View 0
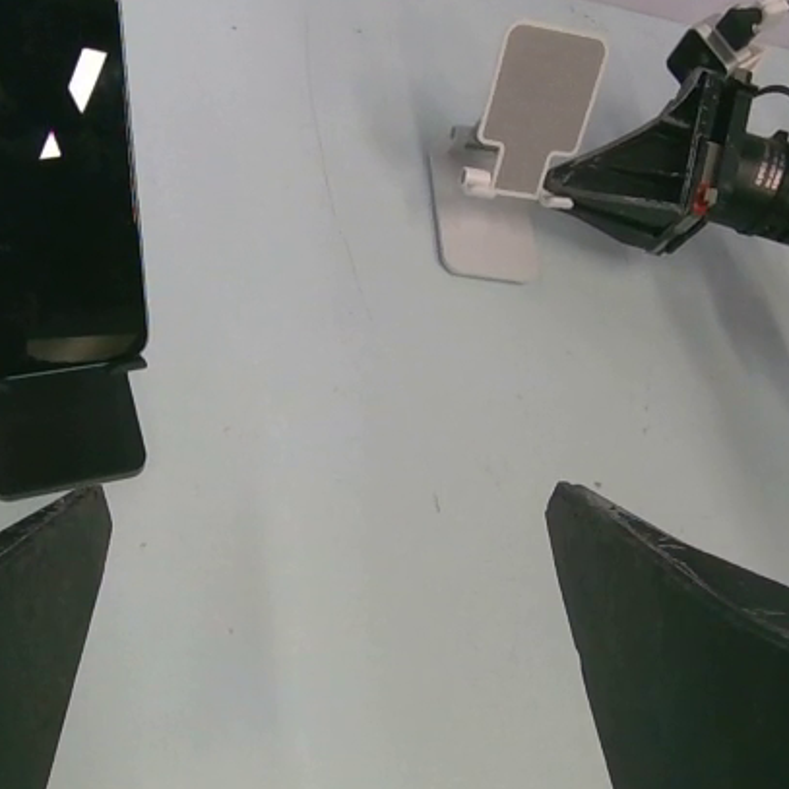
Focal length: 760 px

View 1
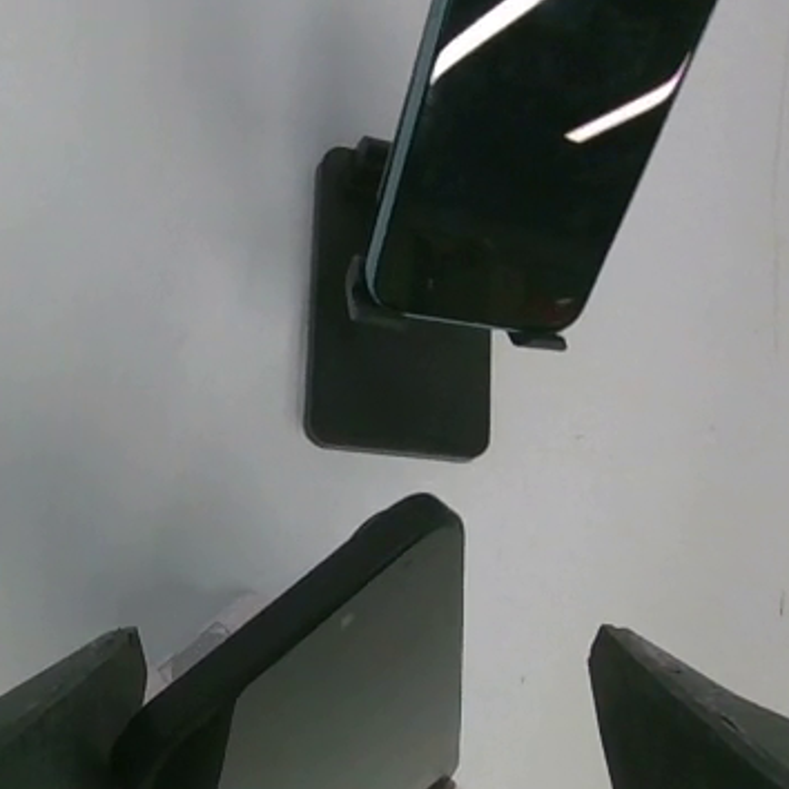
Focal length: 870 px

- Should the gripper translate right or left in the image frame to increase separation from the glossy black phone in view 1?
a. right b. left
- b. left
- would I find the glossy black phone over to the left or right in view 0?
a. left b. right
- a. left
